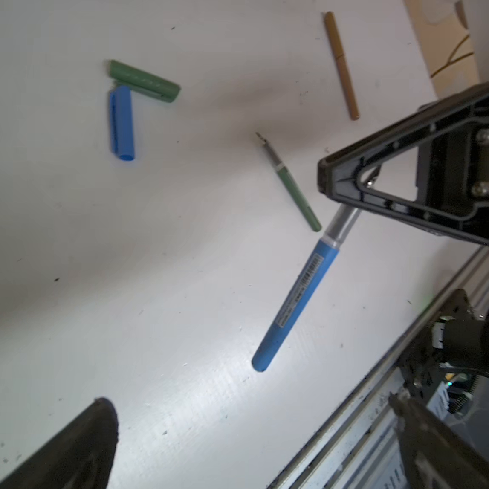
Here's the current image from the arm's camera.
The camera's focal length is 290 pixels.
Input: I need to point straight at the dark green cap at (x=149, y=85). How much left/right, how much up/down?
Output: 9.2 cm left and 9.8 cm up
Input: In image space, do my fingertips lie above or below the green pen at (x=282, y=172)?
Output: below
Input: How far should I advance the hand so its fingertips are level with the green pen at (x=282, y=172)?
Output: 25.6 cm
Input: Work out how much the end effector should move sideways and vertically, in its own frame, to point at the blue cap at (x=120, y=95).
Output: 11.1 cm left and 9.0 cm up
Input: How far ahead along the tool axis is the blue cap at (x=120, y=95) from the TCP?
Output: 20.6 cm
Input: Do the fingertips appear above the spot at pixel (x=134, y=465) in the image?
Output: yes
